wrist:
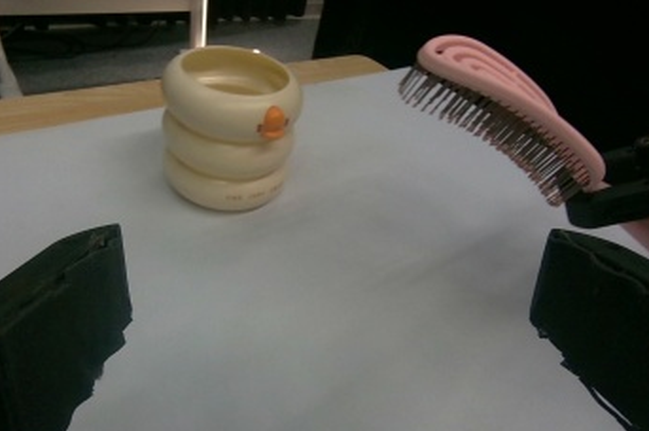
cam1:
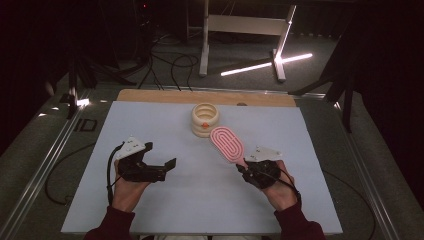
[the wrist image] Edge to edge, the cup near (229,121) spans 9.4cm.
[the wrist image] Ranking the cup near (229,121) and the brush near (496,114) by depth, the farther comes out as the cup.
